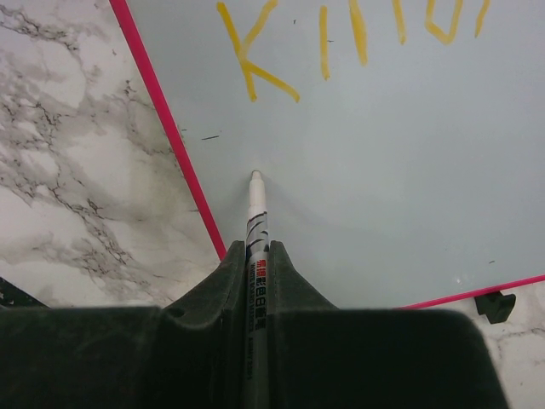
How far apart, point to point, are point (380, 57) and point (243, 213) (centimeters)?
Approximately 10.8 cm
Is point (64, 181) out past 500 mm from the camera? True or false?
False
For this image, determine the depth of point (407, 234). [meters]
Approximately 0.219 m
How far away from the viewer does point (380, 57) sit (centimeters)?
Approximately 15.5 cm
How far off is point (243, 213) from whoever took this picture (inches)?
Approximately 7.8 in
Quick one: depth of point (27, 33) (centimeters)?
Approximately 33.1 cm
